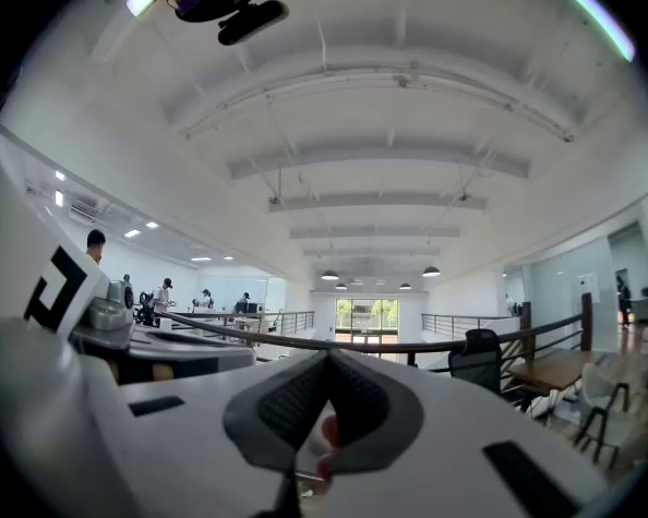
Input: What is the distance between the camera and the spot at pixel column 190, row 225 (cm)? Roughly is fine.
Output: 208
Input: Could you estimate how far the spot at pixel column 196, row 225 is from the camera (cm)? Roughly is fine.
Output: 220
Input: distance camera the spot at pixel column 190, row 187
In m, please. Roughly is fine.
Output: 2.05
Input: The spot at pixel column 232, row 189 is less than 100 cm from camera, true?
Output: Nope
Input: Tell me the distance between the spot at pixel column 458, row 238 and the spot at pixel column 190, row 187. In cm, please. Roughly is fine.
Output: 691
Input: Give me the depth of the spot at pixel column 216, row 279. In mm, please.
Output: 6132
